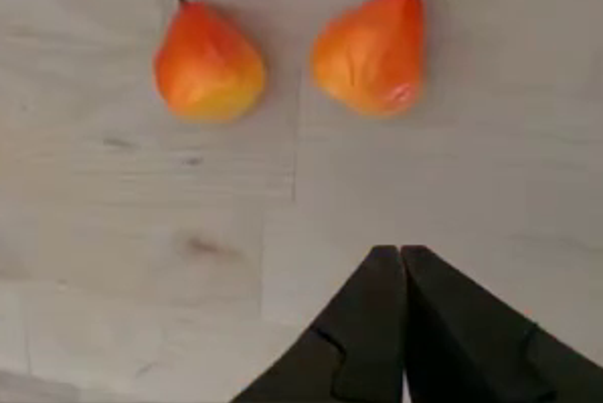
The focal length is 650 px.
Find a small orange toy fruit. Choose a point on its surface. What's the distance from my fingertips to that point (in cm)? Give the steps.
Where the fingertips would meet: at (396, 270), depth ≈ 10.9 cm
Small orange toy fruit: at (211, 73), depth ≈ 18.3 cm
Forward = object depth − fingertip depth = 18.3 − 10.9 = 7.4 cm
Right of the fingertips ≈ -4.5 cm
Down from the fingertips ≈ -4.2 cm
Distance = √(forward² + right² + down²) = √(7.4² + (-4.5)² + (-4.2)²) = 9.6 cm
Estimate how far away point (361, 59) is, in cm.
17.3
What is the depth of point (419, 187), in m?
0.21
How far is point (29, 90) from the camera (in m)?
0.23
